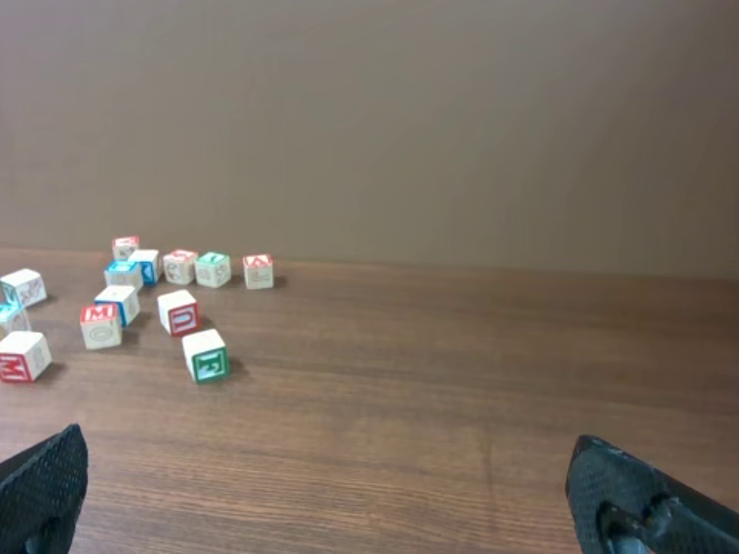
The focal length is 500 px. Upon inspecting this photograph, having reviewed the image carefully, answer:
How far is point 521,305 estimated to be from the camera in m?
0.549

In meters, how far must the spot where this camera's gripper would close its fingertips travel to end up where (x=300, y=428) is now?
0.284

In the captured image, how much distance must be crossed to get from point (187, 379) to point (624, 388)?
362mm

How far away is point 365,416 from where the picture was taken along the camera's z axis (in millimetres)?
380

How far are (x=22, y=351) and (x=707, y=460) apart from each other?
518mm

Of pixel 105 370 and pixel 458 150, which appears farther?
pixel 458 150

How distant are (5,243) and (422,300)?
57.4 cm

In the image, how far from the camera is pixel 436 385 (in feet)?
1.372

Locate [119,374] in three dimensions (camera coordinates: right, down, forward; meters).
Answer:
(-0.214, 0.084, 0.409)

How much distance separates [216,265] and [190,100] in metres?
0.193

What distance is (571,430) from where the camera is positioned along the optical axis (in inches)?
14.92

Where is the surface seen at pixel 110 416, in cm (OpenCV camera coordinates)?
(-19.7, 10.6, 36.3)

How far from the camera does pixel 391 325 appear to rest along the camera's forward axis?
1.647 feet

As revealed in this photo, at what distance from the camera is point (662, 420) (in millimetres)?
392

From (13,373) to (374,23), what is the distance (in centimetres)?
47.5

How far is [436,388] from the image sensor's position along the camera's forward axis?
1.358 ft

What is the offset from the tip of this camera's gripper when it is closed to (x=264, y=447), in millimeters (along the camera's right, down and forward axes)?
(-66, 85, 250)

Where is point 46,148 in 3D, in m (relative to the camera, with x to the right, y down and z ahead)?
(-0.403, -0.161, 0.588)

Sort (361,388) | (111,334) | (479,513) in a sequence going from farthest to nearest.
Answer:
(111,334), (361,388), (479,513)

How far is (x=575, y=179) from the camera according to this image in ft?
1.917

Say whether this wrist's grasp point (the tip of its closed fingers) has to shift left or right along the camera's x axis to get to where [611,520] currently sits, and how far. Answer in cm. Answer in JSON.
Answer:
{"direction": "right", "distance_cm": 4.8}

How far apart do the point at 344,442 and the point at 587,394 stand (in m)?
0.203

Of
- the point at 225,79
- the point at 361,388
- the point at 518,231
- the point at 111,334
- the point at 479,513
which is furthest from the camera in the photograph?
the point at 518,231

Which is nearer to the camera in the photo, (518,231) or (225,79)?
(225,79)

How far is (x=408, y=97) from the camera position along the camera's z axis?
0.551m

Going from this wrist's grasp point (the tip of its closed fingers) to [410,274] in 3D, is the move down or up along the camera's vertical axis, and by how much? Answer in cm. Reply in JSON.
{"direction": "up", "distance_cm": 3.7}
